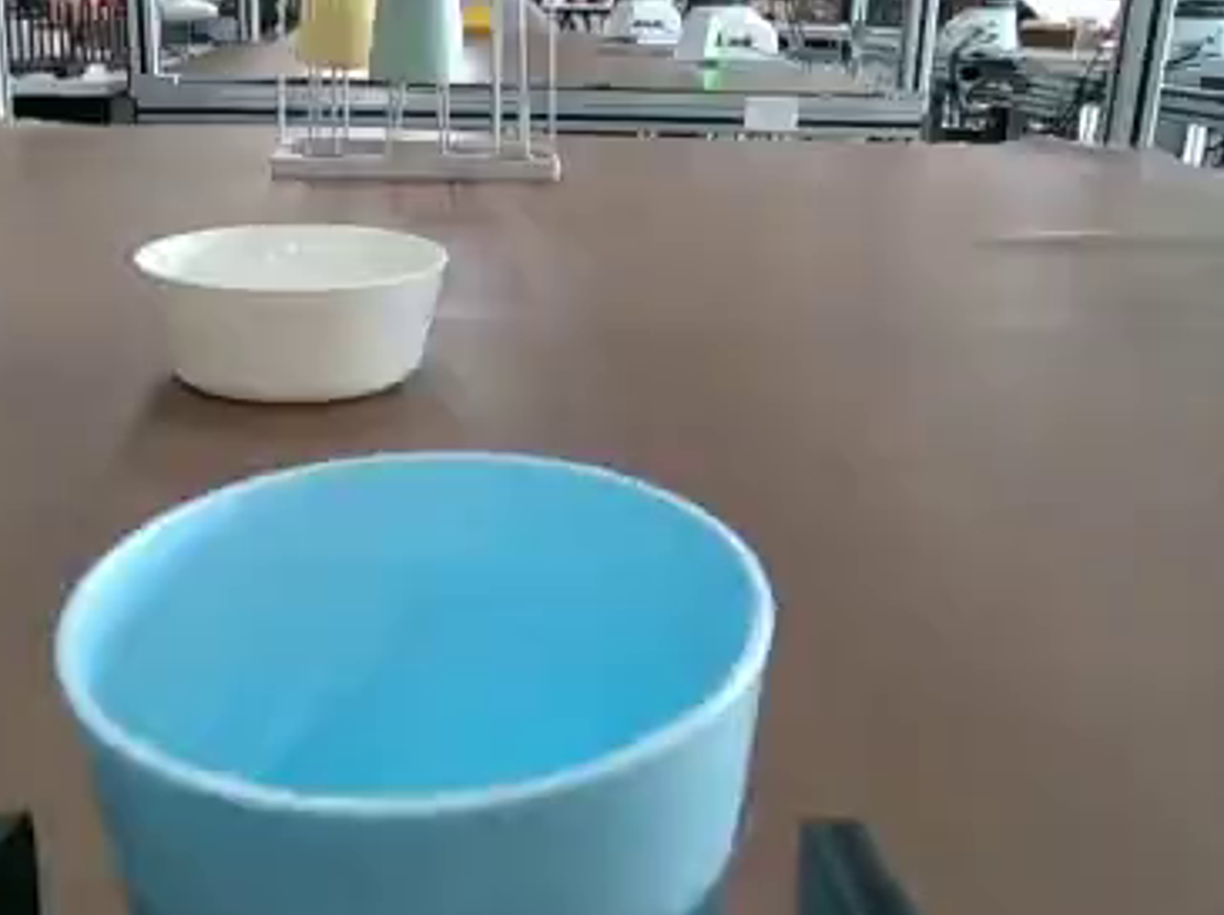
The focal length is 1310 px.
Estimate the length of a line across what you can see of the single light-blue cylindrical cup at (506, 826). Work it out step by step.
True size ≈ 6.4 cm
Endpoints: (105, 826), (739, 826)
Size in pixels = 739 - 105 = 634 px
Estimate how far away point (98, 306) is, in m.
0.61
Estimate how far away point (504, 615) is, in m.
0.18
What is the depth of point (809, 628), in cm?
31.9
